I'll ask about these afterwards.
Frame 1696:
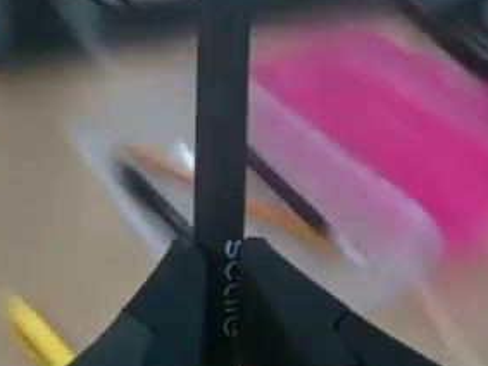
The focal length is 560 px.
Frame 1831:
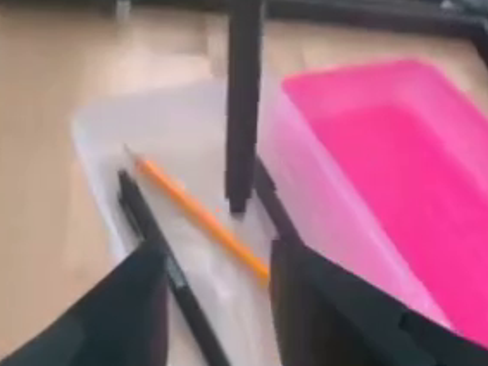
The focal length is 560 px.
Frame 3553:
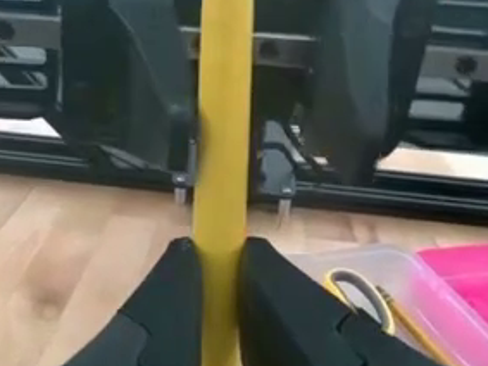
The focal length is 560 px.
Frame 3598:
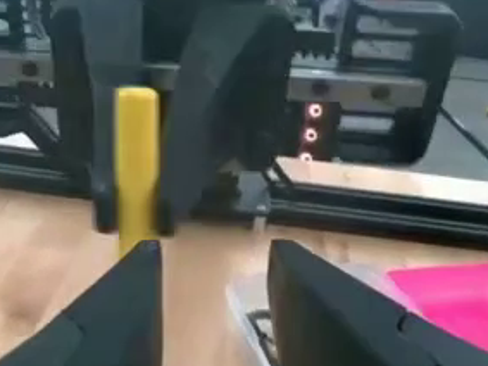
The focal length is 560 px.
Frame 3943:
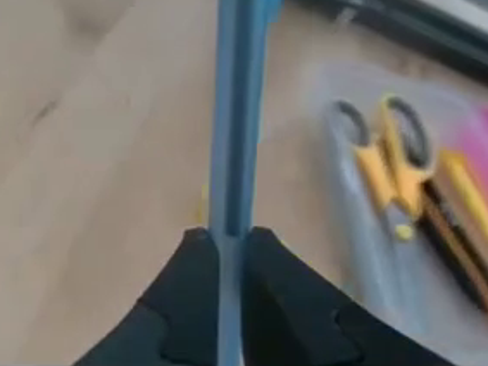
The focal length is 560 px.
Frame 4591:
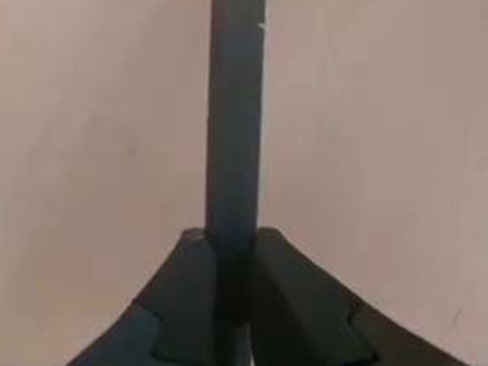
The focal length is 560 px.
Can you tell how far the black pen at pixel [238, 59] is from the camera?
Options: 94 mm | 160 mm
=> 94 mm
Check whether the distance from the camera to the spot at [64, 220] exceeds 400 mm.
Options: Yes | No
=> No
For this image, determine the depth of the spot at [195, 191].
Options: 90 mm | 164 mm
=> 164 mm
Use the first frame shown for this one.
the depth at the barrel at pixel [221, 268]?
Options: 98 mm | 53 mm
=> 98 mm
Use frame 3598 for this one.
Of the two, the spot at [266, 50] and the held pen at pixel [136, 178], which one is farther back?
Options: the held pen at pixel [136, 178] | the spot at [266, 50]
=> the spot at [266, 50]
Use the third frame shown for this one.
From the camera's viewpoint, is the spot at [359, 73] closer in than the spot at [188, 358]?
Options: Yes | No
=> No
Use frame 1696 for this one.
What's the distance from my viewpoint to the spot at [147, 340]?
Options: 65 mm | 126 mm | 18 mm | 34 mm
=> 65 mm
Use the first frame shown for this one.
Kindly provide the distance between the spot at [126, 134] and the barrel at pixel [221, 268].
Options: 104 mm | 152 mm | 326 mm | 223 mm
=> 326 mm
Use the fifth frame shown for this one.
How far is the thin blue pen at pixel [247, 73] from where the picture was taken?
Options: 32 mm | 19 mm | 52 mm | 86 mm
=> 86 mm
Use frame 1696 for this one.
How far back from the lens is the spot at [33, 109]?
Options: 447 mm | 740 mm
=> 447 mm
